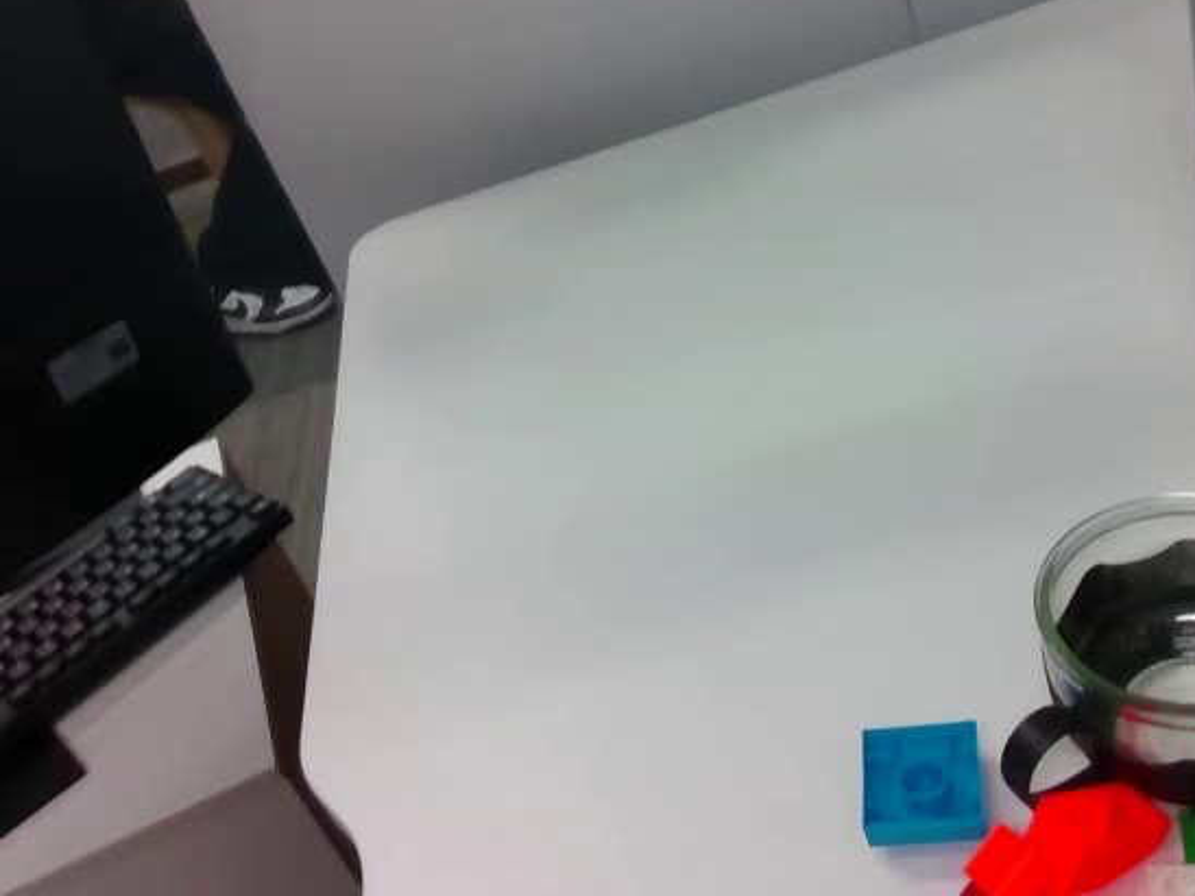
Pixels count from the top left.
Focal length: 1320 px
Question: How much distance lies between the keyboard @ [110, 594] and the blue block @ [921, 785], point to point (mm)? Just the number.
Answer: 638

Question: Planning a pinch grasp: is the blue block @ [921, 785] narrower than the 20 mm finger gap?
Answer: No.

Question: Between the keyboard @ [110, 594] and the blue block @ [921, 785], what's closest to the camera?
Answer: blue block

